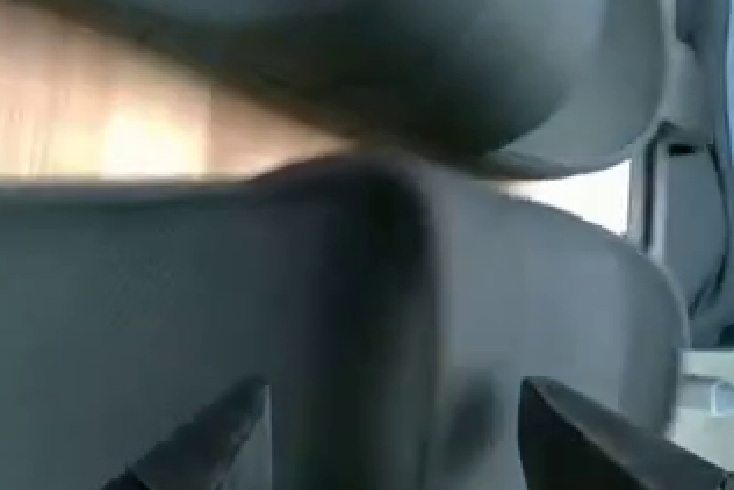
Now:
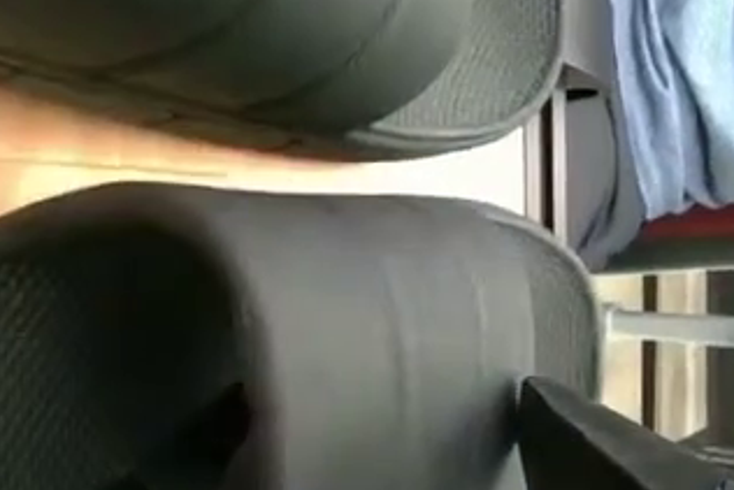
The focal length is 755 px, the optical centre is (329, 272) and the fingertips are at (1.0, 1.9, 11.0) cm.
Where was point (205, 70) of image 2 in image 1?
[404, 91]
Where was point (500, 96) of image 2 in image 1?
[612, 136]
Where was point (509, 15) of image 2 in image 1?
[622, 71]
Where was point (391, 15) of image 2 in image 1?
[533, 58]
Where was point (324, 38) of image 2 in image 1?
[486, 72]
